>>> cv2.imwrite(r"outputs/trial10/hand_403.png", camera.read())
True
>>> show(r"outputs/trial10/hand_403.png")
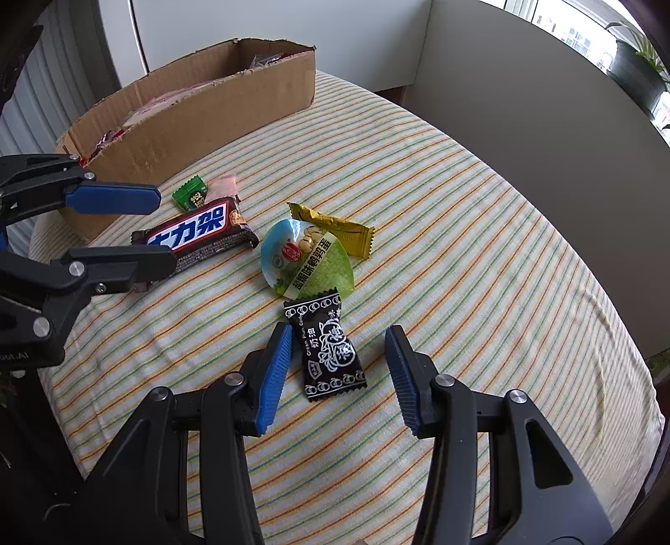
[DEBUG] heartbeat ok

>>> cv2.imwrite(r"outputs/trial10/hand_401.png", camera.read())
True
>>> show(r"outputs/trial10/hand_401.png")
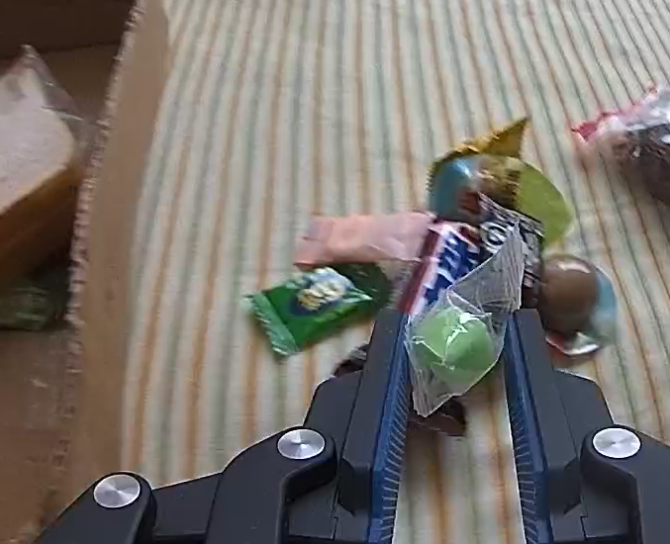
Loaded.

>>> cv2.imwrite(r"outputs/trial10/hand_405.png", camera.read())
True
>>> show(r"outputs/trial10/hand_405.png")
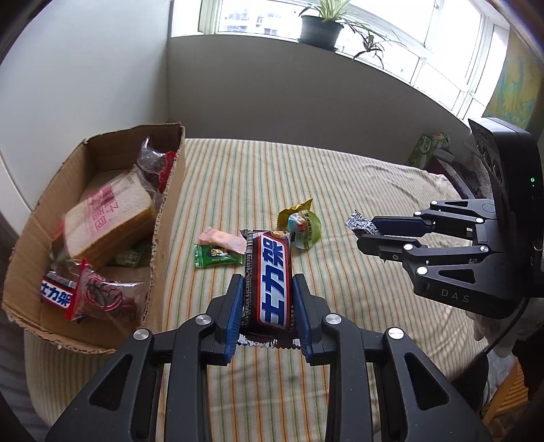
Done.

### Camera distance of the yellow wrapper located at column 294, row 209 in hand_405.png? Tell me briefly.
215 millimetres, roughly.

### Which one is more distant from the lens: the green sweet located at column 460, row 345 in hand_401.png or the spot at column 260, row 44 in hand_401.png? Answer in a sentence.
The spot at column 260, row 44 in hand_401.png is further away.

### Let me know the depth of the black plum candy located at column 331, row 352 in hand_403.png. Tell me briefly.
114 millimetres.

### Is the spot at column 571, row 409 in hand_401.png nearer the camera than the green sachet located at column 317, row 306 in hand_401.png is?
Yep.

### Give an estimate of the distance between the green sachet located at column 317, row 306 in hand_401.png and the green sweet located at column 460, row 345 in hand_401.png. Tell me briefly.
About 93 millimetres apart.

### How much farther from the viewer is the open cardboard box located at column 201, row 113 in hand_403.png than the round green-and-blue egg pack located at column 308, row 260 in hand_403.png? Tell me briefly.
21 millimetres behind.

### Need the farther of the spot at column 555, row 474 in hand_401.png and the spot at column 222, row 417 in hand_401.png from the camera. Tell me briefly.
Probably the spot at column 222, row 417 in hand_401.png.

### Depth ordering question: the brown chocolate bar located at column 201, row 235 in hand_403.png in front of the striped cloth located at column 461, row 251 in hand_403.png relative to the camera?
Yep.

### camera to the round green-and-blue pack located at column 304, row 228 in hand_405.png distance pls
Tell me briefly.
Looks like 209 millimetres.

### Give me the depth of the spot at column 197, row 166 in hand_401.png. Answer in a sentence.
It's roughly 241 millimetres from the lens.

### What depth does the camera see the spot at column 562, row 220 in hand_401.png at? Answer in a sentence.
It's roughly 210 millimetres from the lens.

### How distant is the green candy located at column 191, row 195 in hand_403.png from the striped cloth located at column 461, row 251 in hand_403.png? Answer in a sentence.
My estimate is 185 millimetres.

